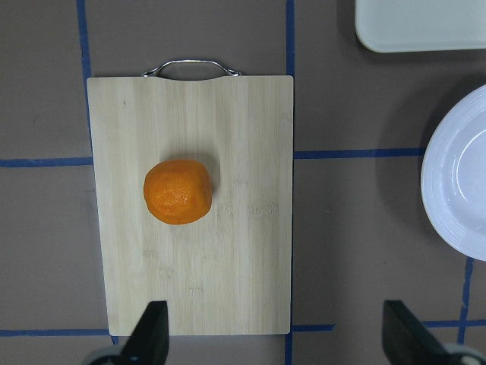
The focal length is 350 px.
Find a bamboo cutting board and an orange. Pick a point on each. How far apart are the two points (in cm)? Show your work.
Bamboo cutting board: pixel (243, 251), depth: about 44.6 cm
Orange: pixel (178, 192), depth: about 36.2 cm
Gap across the image: about 10.2 cm
Depth gap = 44.6 - 36.2 = 8.4 cm
Straight-line distance = sqrt(gap across the image^2 + depth gap^2) = sqrt(10.2^2 + 8.4^2) = 13.2 cm
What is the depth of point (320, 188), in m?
0.441
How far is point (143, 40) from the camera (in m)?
0.403
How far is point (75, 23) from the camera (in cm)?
40.0
